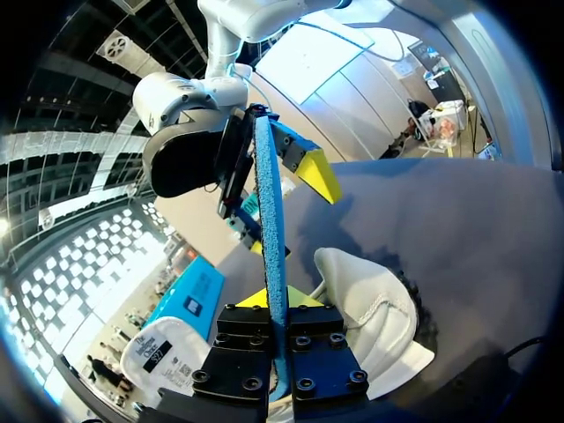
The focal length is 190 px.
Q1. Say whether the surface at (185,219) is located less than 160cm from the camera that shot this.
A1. No

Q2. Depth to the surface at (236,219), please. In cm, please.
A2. 20.6cm

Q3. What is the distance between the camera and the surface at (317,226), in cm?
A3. 43.0cm

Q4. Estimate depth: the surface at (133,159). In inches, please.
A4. 169.5in

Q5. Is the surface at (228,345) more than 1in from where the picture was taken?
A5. Yes

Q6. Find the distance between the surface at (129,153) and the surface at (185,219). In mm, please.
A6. 4168mm

